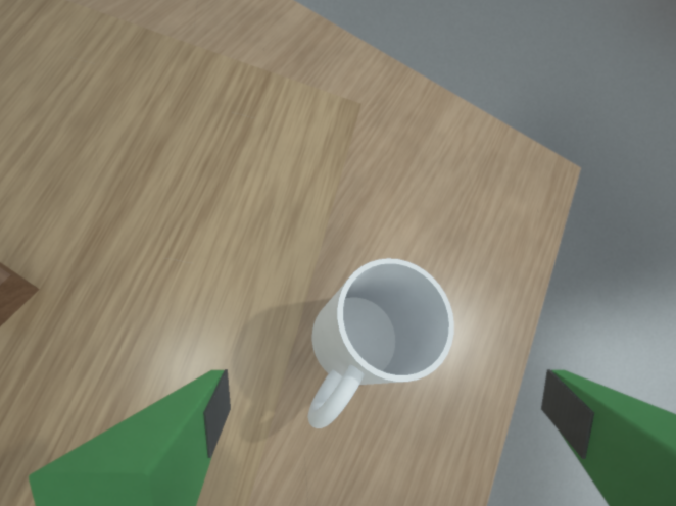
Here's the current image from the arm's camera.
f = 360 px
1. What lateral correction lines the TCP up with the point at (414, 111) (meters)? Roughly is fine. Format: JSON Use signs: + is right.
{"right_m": 0.07}
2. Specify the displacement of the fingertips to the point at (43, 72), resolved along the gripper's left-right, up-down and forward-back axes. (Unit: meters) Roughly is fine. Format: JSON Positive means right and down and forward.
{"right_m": -0.27, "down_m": -0.15, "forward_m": 0.23}
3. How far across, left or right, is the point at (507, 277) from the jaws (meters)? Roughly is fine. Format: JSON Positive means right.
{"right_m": 0.14}
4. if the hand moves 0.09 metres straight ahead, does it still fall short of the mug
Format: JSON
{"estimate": true}
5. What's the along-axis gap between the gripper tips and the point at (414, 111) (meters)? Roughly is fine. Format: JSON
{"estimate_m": 0.30}
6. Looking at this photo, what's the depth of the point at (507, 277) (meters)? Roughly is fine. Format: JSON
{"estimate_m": 0.33}
